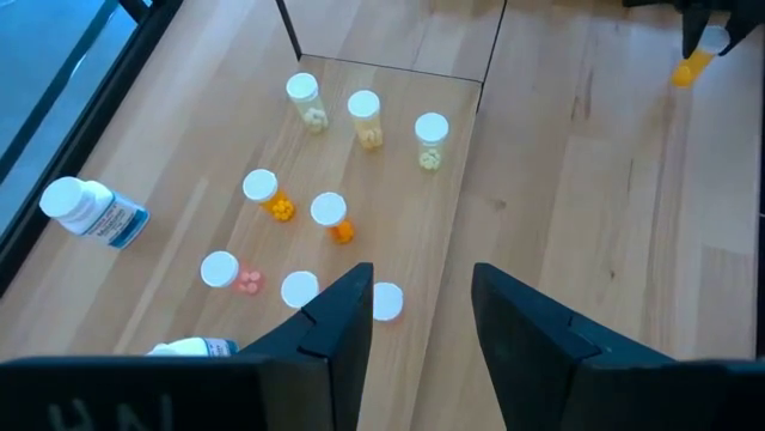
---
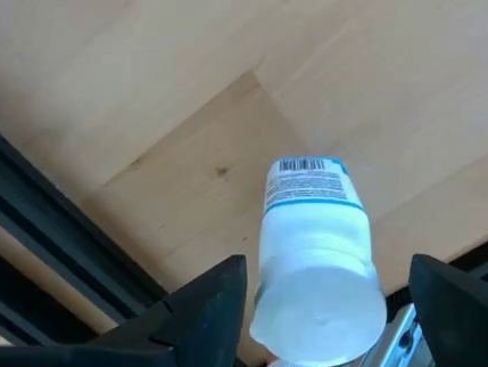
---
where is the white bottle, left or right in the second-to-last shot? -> Left
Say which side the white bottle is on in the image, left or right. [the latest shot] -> Right
